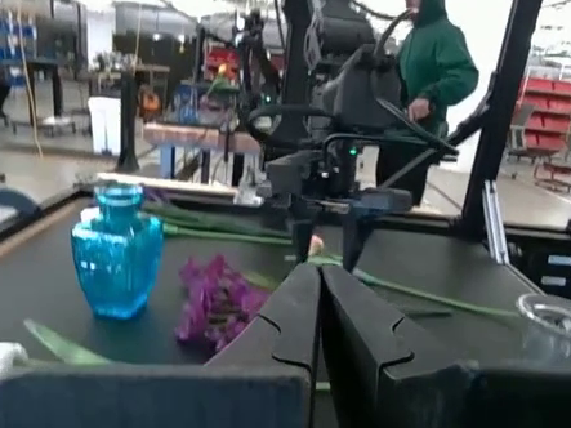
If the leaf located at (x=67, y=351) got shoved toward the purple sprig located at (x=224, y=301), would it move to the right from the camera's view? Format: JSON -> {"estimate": "yes"}
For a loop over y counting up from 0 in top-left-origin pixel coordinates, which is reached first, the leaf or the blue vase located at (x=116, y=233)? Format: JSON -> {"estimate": "the blue vase"}
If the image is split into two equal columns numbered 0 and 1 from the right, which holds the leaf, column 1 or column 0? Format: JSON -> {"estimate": "column 1"}
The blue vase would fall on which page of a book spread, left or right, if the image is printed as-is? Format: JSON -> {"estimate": "left"}
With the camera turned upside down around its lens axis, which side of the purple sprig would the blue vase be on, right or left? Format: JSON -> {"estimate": "right"}
